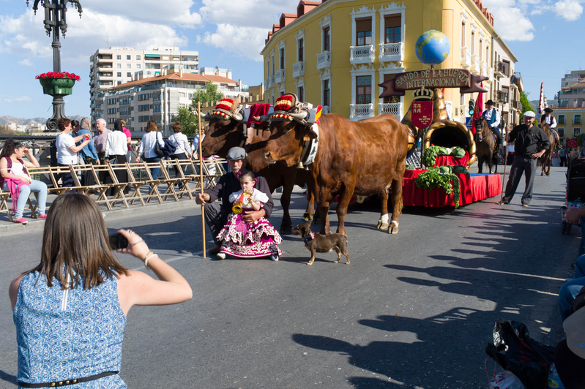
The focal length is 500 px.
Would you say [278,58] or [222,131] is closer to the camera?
[222,131]

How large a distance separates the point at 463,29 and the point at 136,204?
29.8 metres

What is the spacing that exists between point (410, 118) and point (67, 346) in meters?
11.5

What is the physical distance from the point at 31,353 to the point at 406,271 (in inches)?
191

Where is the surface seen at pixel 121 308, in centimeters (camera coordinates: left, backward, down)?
(77, -225, 52)

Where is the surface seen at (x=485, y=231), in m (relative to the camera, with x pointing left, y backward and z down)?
(-3.40, -8.75, 0.65)

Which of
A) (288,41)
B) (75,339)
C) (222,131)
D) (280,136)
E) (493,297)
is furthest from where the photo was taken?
(288,41)

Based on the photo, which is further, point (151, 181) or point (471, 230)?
point (151, 181)

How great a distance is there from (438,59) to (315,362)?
1124cm

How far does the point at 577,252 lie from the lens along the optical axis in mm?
7226

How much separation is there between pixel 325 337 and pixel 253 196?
121 inches

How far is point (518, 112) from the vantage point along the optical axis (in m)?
64.3

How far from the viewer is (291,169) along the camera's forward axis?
8.27 m

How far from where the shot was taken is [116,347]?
2.23 meters

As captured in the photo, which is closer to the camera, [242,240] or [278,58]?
[242,240]

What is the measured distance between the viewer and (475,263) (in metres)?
6.62

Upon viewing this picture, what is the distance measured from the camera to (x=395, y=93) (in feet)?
41.5

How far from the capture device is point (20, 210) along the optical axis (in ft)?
31.0

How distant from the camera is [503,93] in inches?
2027

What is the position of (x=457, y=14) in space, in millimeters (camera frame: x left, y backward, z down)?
(-10794, -32624, -11828)

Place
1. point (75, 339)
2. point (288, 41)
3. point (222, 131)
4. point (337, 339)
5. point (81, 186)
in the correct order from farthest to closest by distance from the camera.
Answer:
point (288, 41) → point (81, 186) → point (222, 131) → point (337, 339) → point (75, 339)

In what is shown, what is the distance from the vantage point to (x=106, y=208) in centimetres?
1161

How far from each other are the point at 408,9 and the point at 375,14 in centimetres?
234
